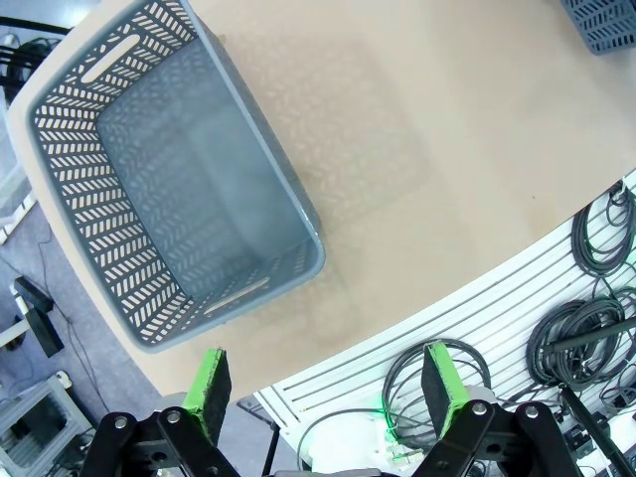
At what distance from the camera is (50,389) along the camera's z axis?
1473 millimetres

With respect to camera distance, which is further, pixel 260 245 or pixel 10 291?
pixel 10 291

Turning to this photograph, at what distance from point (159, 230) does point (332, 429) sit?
1.519ft

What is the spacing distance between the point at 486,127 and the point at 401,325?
1.149 feet

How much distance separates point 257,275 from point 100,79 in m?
0.293

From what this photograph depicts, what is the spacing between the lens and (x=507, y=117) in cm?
36.4

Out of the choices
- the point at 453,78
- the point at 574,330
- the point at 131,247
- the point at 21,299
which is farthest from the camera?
the point at 21,299

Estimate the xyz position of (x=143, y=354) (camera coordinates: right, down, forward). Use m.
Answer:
(-0.258, 0.171, 0.478)

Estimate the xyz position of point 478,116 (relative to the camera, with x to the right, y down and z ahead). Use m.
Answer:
(0.187, -0.142, 0.368)

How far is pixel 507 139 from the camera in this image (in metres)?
0.370

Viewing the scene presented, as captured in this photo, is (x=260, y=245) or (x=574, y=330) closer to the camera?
(x=260, y=245)

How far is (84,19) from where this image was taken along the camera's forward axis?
37.2 centimetres

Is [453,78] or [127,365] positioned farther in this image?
[127,365]

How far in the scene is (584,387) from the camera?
541 mm

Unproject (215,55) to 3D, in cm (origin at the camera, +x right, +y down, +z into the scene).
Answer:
(-8.2, -15.1, 25.9)

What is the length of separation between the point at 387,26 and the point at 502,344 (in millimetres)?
555

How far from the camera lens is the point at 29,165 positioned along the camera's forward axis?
1.407 ft

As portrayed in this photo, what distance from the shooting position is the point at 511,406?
0.597 meters

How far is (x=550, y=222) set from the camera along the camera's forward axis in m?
0.387

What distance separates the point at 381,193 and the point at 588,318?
50.7cm

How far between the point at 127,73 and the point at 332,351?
0.431 m

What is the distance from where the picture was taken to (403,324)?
22.88 inches

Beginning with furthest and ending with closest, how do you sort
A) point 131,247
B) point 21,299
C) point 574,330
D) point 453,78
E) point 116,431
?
point 21,299 → point 574,330 → point 131,247 → point 453,78 → point 116,431
